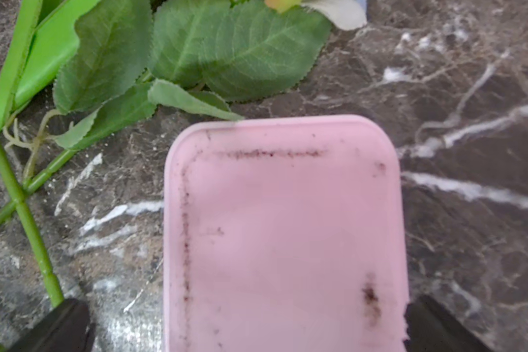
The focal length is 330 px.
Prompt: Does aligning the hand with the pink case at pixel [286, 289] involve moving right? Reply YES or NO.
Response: YES

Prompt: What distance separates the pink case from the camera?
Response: approximately 12.2 cm

